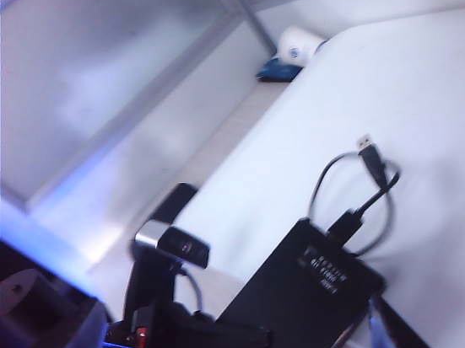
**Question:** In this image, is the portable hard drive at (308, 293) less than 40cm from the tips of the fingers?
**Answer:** yes

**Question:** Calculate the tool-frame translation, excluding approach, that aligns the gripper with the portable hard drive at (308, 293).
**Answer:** right: 3.0cm, down: 14.2cm

